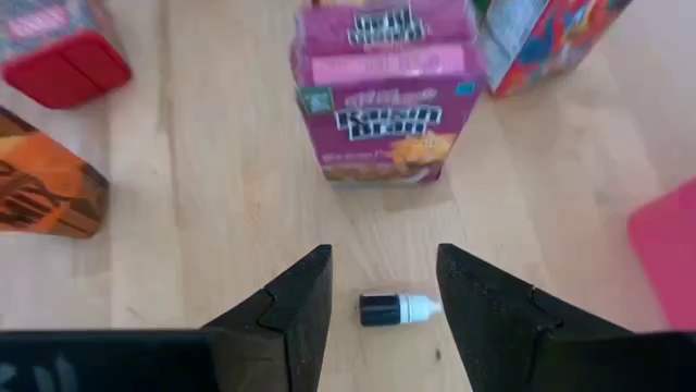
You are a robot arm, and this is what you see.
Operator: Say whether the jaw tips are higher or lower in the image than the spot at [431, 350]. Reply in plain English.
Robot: The jaw tips are higher in the image.
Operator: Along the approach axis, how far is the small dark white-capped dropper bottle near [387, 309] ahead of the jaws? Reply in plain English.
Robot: In the gripper's forward direction, the gap from the tips to the small dark white-capped dropper bottle near [387, 309] measures 7.2 cm.
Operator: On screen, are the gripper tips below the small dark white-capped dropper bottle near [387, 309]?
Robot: No.
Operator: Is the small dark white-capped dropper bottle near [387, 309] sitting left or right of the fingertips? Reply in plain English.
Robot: To center on the small dark white-capped dropper bottle near [387, 309], the arm must translate right.
